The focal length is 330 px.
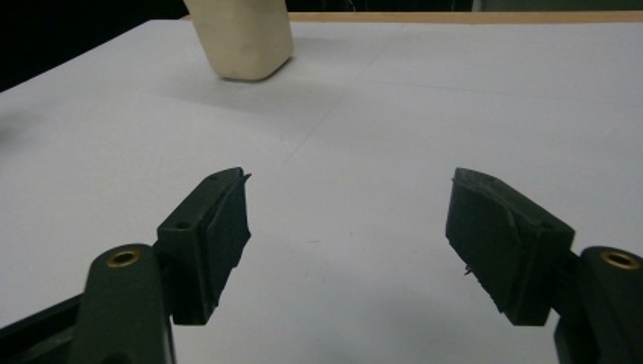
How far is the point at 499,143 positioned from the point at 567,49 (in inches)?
6.30

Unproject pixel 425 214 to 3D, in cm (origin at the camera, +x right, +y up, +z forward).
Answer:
(6.1, -1.9, 19.4)

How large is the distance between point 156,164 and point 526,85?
0.32 meters

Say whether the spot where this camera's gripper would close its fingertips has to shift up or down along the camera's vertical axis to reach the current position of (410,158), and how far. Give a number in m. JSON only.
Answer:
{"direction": "up", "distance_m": 0.023}

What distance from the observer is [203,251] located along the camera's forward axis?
72mm

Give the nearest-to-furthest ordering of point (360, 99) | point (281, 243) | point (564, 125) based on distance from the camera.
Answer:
point (281, 243), point (564, 125), point (360, 99)

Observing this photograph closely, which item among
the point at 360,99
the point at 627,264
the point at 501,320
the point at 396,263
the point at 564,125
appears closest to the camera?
the point at 627,264

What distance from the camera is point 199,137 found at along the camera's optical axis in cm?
29.8

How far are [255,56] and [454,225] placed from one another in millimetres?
297

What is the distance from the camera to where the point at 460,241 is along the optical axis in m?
0.09

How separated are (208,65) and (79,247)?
0.28 meters

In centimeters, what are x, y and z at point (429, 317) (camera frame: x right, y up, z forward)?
(5.0, -6.3, 15.2)

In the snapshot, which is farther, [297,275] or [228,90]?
[228,90]

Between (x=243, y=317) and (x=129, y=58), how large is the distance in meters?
0.48

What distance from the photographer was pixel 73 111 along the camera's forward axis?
0.39m

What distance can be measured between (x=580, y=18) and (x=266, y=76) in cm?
37.1

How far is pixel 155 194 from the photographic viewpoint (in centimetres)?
24.9

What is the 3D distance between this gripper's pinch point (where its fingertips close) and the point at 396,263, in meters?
0.08

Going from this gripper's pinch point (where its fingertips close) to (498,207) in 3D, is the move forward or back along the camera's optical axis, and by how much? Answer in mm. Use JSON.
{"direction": "back", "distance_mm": 35}

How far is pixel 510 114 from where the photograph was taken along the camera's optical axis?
0.25 m

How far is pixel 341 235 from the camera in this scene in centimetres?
19.3

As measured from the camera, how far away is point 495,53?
1.046ft

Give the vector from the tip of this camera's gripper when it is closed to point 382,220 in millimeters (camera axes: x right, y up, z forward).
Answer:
(28, -17, 84)

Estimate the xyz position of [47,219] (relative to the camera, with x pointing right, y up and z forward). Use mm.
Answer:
(-208, -28, 249)

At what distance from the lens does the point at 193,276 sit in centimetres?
7.1

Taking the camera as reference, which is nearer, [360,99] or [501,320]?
[501,320]

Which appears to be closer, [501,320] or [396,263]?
[501,320]
